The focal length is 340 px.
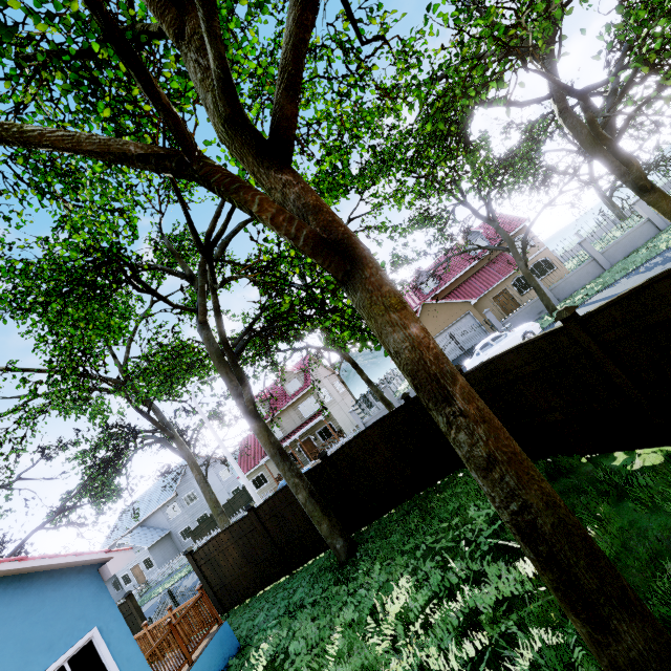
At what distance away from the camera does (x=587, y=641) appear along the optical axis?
2.49m

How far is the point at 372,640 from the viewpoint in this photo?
5.46 meters

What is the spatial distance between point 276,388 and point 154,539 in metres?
22.2

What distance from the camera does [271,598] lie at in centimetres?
1045

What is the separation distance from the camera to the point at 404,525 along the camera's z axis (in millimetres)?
8695

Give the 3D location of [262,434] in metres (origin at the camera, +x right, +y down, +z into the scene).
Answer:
(-2.17, 2.96, 10.01)

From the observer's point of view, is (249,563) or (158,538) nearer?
(249,563)

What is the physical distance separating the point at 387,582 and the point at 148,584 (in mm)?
42164

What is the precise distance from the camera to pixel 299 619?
7707 millimetres

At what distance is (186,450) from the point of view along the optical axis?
1107 inches

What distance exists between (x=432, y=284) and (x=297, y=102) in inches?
1304

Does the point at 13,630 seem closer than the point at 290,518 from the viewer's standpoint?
Yes

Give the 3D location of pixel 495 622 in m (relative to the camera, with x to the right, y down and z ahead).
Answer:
(2.07, 3.72, 4.35)

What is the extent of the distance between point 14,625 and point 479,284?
3411 centimetres

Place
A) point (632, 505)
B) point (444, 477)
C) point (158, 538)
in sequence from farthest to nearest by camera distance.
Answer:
point (158, 538) > point (444, 477) > point (632, 505)

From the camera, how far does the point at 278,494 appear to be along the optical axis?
442 inches

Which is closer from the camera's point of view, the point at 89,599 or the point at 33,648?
the point at 33,648

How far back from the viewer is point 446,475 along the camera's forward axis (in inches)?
380

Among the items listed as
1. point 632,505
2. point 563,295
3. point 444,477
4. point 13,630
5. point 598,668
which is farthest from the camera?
point 563,295

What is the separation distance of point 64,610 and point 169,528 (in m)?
40.1

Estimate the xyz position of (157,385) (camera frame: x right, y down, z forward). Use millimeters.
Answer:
(-6882, 1929, 12992)

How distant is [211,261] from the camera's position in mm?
7637

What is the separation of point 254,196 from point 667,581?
19.3 ft
